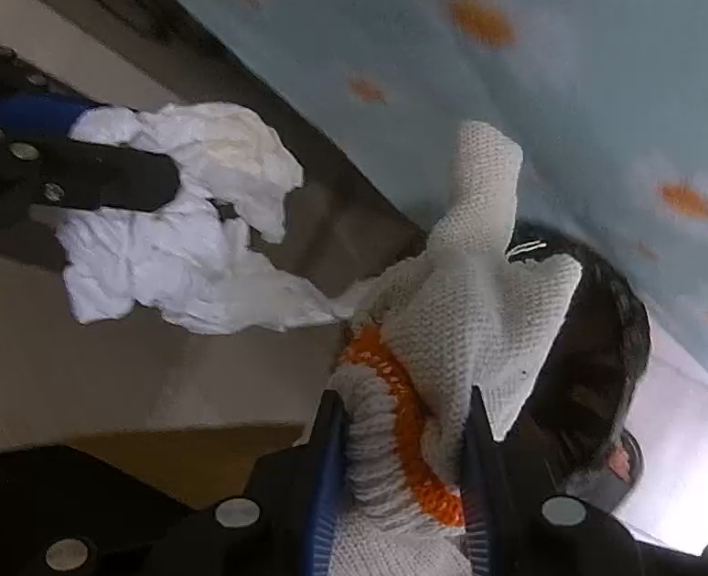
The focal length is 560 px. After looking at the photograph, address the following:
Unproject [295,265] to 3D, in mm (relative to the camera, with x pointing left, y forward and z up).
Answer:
(114, 1101, 45)

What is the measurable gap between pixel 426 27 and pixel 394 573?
15.4 cm

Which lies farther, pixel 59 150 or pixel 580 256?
pixel 580 256

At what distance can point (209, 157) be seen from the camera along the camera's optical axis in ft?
0.500

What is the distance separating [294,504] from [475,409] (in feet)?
0.129

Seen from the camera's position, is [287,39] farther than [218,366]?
No

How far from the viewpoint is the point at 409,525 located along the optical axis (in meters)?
0.107

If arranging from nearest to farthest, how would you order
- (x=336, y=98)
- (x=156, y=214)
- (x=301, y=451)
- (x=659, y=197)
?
(x=301, y=451) → (x=156, y=214) → (x=659, y=197) → (x=336, y=98)

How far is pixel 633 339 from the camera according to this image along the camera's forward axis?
370 mm

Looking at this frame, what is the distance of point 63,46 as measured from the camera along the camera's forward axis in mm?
644

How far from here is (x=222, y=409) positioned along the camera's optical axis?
3.735ft

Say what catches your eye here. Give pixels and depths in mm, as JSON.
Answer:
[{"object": "bin", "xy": [595, 378], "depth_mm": 446}, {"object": "orange cuff", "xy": [411, 436], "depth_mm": 105}, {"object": "paper wad", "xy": [183, 232], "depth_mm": 161}]

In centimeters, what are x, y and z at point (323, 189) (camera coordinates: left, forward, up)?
(6.2, 110.7, 19.6)

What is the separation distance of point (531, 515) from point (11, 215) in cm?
12.1

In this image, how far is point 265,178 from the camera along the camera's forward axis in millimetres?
160

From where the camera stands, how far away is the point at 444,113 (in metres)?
0.245

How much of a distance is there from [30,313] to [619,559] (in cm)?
96.6

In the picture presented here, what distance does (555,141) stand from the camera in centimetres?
19.7
